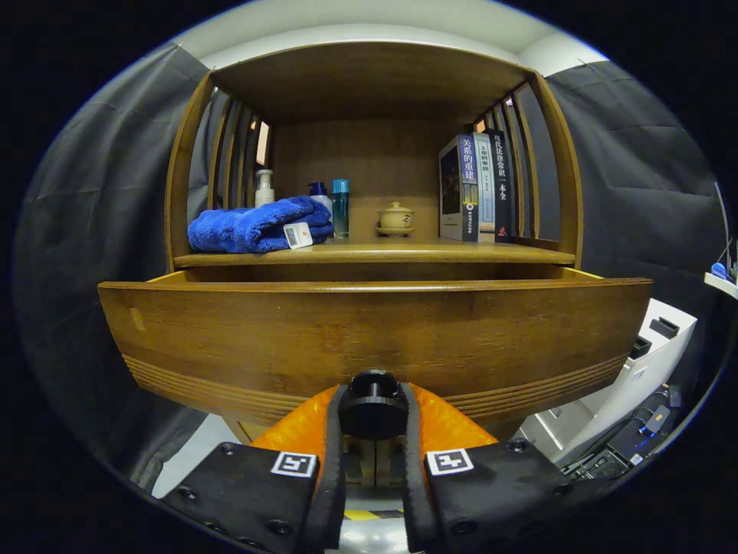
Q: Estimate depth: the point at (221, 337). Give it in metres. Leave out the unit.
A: 0.147
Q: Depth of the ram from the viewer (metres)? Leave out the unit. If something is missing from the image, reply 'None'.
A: None
